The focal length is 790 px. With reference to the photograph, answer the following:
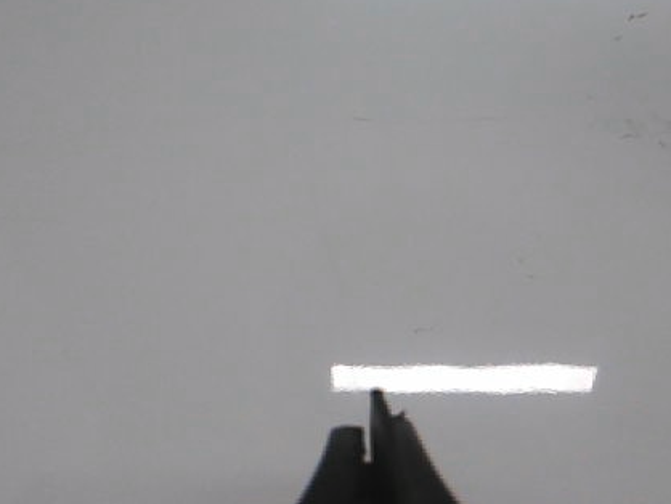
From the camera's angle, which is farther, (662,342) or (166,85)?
(166,85)

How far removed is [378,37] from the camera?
372 millimetres

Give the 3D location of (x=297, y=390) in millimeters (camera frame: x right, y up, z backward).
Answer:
(-16, -60, -342)

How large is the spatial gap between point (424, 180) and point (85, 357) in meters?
0.169

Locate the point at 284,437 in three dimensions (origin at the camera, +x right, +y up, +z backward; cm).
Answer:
(-2.2, -7.9, -33.8)

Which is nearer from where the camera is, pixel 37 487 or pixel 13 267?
pixel 37 487

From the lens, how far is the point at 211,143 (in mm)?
369

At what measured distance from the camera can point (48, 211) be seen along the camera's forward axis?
36.8 centimetres

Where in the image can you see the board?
(95, 172)

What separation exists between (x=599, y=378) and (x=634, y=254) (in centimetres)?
5.6

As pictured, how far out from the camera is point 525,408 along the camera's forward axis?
33.2 cm

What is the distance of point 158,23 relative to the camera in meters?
0.383

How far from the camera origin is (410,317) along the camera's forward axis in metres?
0.344

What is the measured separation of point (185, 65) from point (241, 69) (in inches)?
1.05

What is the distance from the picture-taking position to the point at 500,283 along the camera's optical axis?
344 millimetres

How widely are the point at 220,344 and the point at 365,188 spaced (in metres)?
0.095

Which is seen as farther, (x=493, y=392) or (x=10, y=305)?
(x=10, y=305)

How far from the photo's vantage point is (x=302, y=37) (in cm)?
37.5
